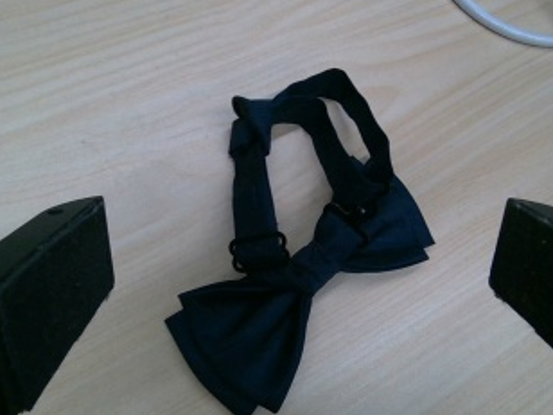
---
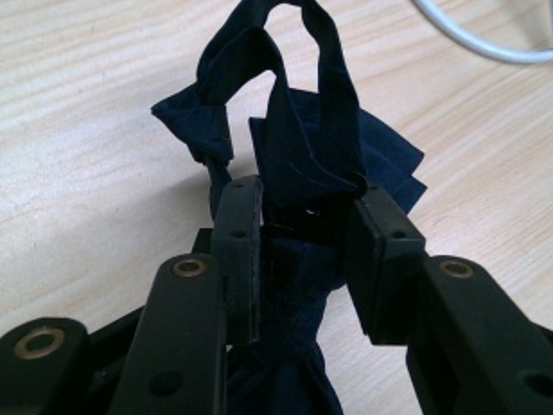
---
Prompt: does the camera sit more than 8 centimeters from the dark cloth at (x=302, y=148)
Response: Yes.

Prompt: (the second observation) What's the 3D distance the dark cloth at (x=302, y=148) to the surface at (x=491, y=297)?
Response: ~5.5 centimeters.

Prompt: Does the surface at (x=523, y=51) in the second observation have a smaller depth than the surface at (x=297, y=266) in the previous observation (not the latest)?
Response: No.

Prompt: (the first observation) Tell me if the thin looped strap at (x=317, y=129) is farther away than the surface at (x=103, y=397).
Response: Yes.

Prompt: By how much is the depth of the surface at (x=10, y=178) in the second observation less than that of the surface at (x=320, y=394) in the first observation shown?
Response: 2.1 centimeters.

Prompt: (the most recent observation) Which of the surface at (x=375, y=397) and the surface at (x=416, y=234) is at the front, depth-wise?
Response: The surface at (x=416, y=234).

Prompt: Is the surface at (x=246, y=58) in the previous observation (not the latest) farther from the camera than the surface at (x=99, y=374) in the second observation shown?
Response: Yes.

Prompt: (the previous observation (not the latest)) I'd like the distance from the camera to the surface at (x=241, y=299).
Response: ~15.7 centimeters.

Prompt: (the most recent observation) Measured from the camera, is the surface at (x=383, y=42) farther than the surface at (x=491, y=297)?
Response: Yes.

